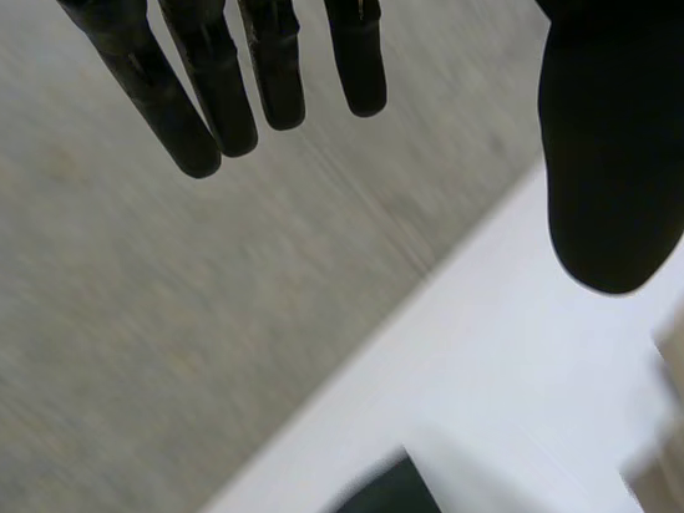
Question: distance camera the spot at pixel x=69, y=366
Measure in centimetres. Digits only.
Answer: 54.2

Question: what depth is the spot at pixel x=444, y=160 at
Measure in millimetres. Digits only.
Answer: 694

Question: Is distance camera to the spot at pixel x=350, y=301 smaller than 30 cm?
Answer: no

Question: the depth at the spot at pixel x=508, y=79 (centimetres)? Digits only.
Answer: 73.0

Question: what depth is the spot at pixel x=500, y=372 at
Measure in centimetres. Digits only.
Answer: 39.6

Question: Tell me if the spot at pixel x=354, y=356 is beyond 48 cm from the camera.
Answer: yes

